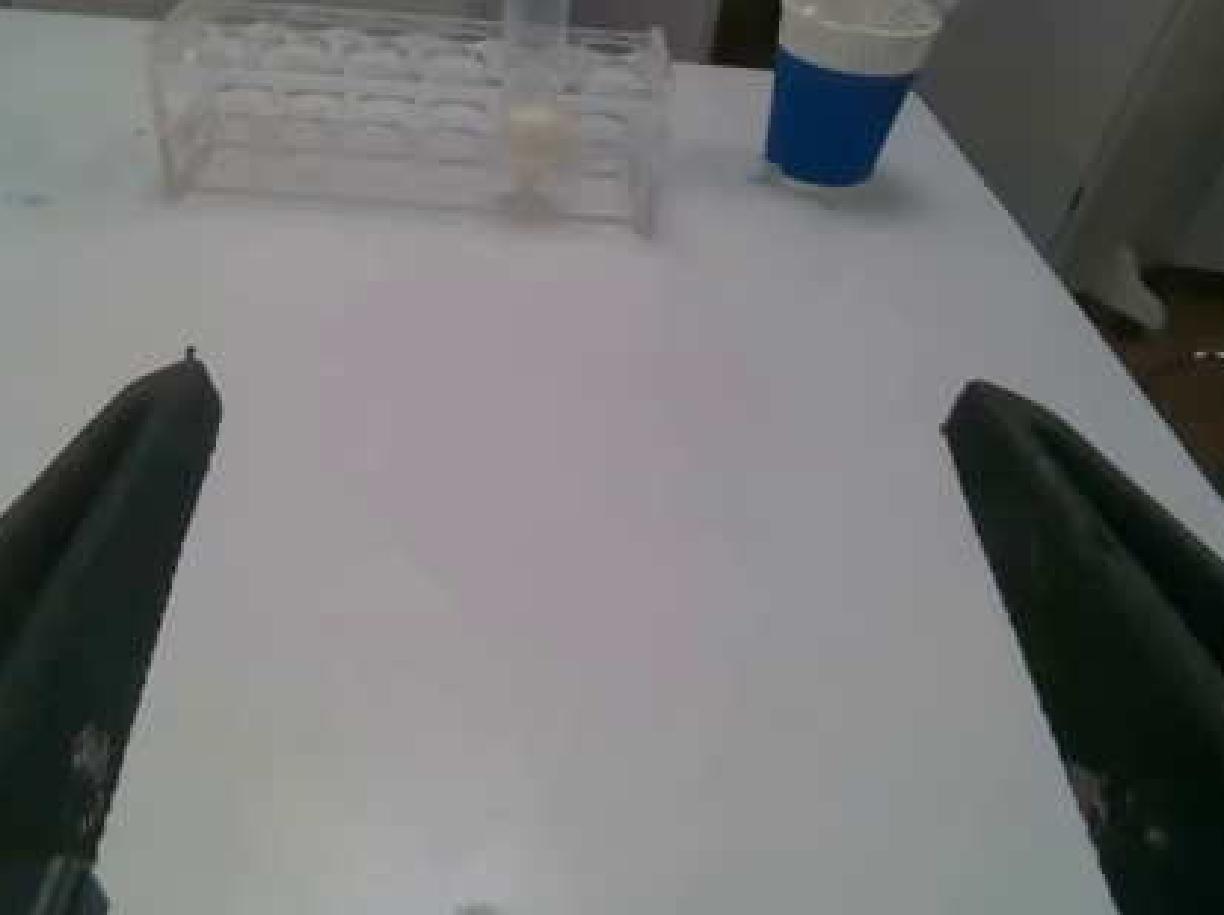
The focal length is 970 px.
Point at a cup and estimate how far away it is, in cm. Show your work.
Location: (855, 31)
Edges: (773, 77), (905, 94)
Apparent span = √((905 − 773)² + (94 − 77)²) = 133 px
Real span ≈ 6.5 cm
Distance = focal length × real span / apparent span = 970 × 6.5 / 133 = 47.4 cm
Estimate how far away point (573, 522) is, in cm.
31.9
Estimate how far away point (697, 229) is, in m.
0.477
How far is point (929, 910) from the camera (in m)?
0.229
